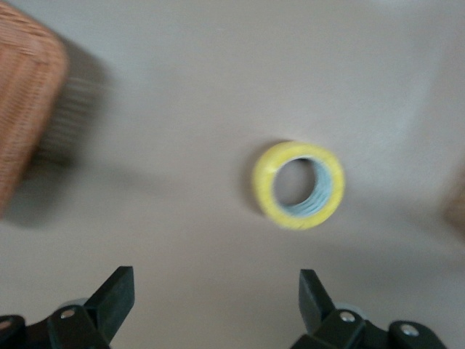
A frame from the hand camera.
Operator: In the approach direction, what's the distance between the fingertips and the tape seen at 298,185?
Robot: Looks like 24.1 centimeters.
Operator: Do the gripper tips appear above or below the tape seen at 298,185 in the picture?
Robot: The gripper tips appear below the tape seen at 298,185 in the picture.
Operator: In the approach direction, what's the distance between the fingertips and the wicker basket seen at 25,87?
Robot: Looks like 18.5 centimeters.
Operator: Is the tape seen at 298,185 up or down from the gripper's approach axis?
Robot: It's up in the gripper's frame.
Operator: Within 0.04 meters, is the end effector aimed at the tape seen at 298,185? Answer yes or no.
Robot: no
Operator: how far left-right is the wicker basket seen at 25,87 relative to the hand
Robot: Just about 24.1 centimeters to the left.
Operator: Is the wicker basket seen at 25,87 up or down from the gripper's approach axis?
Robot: The gripper should go up.
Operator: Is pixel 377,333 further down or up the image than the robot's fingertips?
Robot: In the image, pixel 377,333 appears further down.
